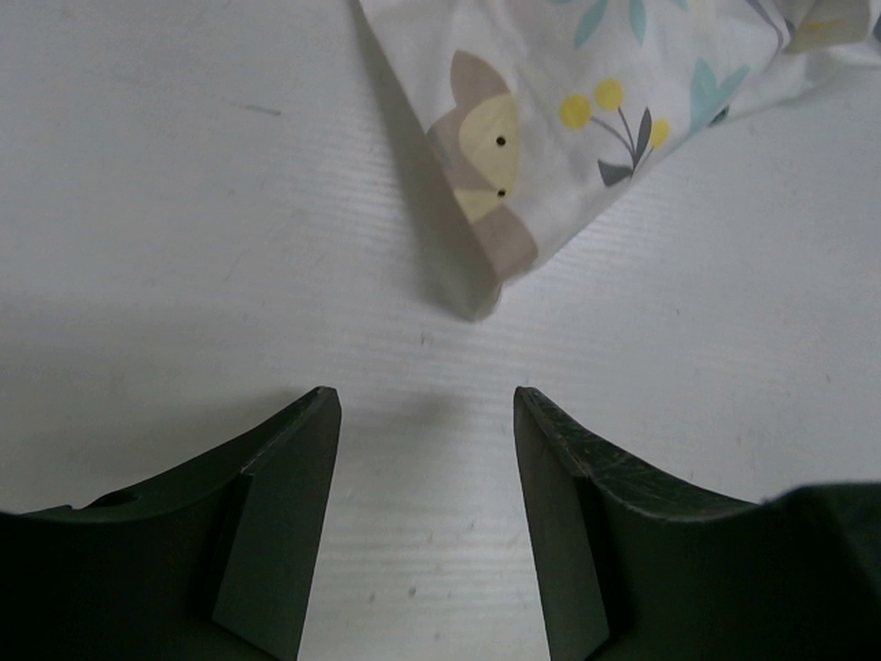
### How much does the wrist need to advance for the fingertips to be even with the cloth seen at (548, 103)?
The cloth seen at (548, 103): 5.1cm.

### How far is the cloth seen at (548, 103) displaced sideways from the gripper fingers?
Roughly 3.3cm to the right for the cloth seen at (548, 103).

